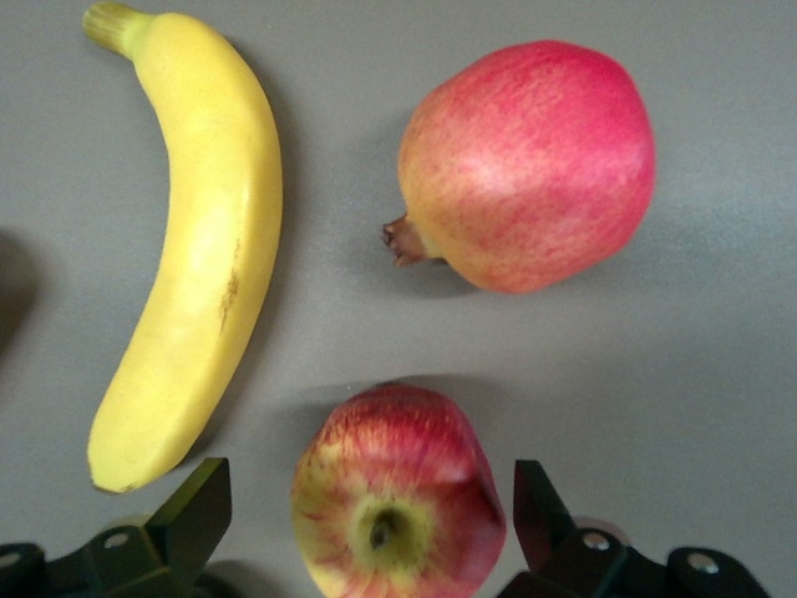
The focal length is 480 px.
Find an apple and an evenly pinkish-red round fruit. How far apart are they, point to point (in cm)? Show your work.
Apple: at (396, 511), depth ≈ 14.1 cm
Evenly pinkish-red round fruit: at (527, 156), depth ≈ 12.1 cm
Difference across the image ≈ 10.3 cm
Depth difference = 14.1 - 12.1 = 2.0 cm
Distance = sqrt(difference across the image^2 + depth difference^2) = sqrt(10.3^2 + 2.0^2) = 10.5 cm
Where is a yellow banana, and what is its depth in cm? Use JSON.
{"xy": [208, 100], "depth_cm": 16.3}
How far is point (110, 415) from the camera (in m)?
0.177
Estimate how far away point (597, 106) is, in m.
0.121
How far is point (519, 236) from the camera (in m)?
0.128
